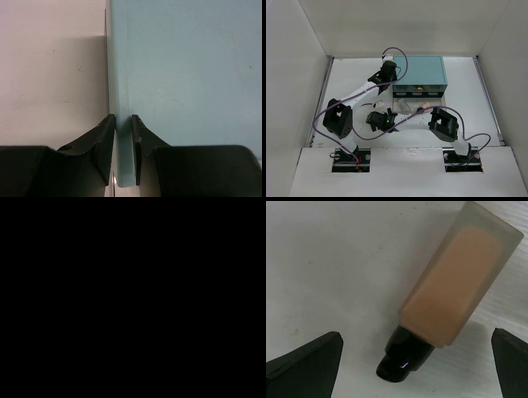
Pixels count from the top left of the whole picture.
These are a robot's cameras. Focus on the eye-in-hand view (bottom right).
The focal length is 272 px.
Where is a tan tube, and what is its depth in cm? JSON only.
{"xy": [455, 282], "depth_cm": 12.9}
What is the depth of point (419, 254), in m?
0.157
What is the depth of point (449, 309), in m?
0.131
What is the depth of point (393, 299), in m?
0.162
